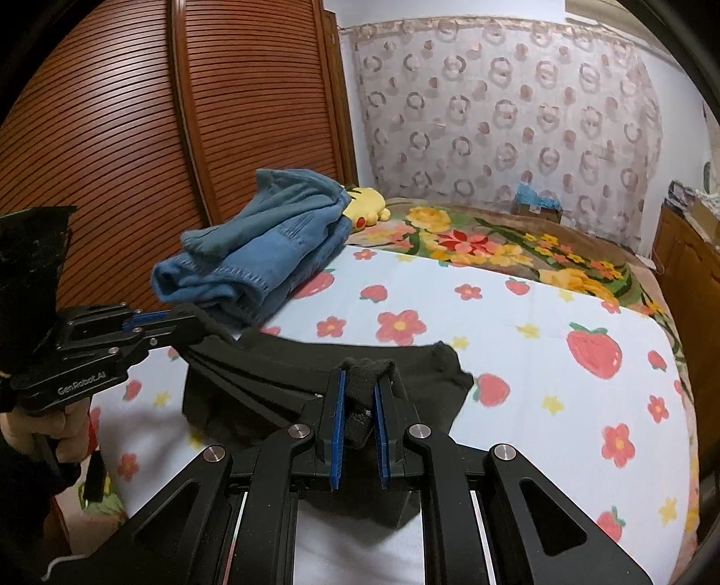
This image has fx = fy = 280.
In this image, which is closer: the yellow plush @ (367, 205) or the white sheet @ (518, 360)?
the white sheet
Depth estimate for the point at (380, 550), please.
0.122 meters
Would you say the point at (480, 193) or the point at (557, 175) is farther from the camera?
the point at (480, 193)
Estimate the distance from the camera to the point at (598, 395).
0.166 meters
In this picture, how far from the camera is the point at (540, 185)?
1.326 meters
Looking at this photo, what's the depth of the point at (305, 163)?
1.010 meters
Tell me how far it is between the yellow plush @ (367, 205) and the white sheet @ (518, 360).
0.914 meters
